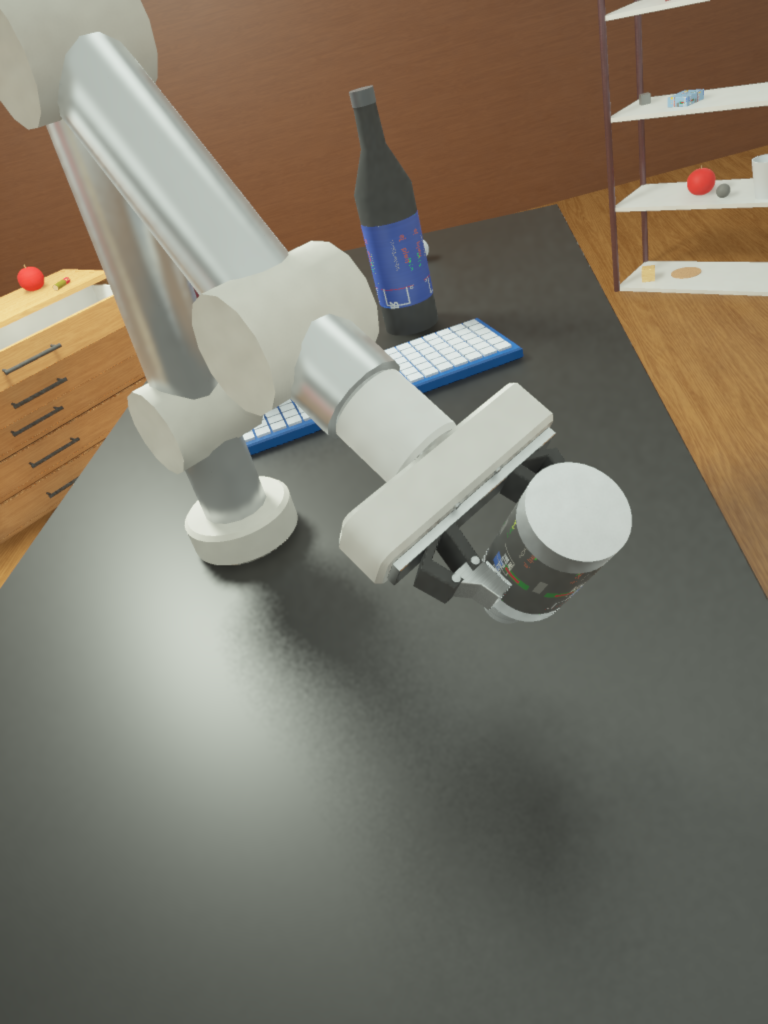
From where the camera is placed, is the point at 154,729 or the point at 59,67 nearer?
the point at 59,67

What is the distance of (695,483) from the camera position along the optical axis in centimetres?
63.6

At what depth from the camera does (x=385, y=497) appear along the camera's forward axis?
401mm

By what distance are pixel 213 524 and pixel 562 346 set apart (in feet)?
1.564

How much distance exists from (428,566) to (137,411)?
0.353 meters

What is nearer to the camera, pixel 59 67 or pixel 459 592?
pixel 459 592

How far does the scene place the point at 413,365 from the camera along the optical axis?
925mm

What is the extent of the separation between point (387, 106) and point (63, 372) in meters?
2.148

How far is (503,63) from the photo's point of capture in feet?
10.982

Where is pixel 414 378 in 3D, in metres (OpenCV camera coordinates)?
(0.036, -0.157, 0.887)

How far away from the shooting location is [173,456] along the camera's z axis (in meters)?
0.632

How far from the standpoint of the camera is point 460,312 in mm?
1069

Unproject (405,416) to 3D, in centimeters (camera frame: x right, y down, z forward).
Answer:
(1.2, -5.3, 41.9)

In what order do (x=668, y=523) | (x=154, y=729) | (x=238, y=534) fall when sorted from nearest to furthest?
(x=154, y=729) < (x=668, y=523) < (x=238, y=534)

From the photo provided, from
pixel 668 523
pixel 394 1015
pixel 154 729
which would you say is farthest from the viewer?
pixel 668 523

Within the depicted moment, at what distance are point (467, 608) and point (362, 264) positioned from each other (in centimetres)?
95.2

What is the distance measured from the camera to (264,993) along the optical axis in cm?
38.2

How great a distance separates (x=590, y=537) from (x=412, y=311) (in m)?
0.731

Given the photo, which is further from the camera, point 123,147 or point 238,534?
point 238,534

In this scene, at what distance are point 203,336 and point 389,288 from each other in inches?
23.49

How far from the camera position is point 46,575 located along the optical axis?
0.752 m

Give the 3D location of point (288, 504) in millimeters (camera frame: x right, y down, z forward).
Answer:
(-89, -7, 702)

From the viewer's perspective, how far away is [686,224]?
9.911 ft
